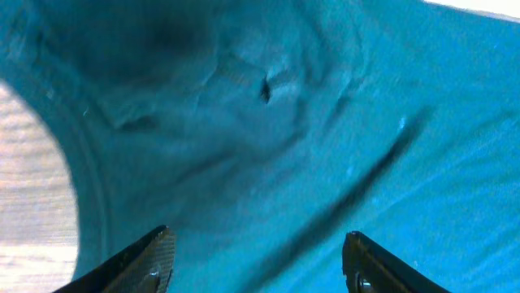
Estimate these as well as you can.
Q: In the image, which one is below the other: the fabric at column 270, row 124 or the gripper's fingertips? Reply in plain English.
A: The gripper's fingertips appear below the fabric at column 270, row 124 in the image.
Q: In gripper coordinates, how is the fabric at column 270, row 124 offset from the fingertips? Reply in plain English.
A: Using the gripper's own axes, the move from the fingertips to the fabric at column 270, row 124 is 0.3 inches right, 0.5 inches up and 3.3 inches forward.
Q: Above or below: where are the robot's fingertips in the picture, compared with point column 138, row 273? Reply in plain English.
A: The robot's fingertips appear above point column 138, row 273 in the picture.
